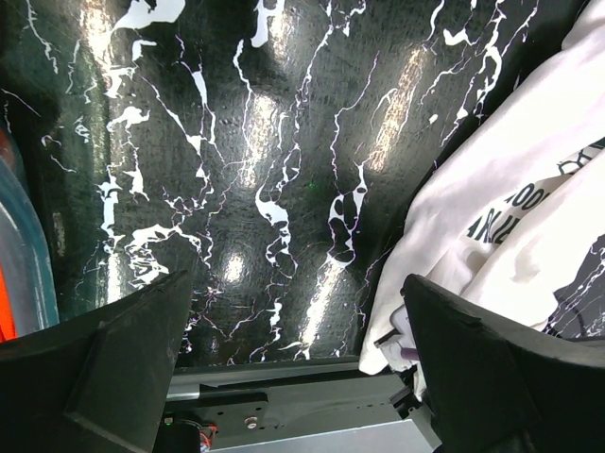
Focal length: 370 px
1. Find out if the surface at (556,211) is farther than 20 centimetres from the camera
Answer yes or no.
Yes.
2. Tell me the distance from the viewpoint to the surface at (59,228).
Around 21.7 centimetres.
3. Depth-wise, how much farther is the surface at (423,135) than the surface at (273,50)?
Around 5.6 centimetres.
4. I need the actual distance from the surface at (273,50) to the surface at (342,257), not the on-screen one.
Around 16.3 centimetres.
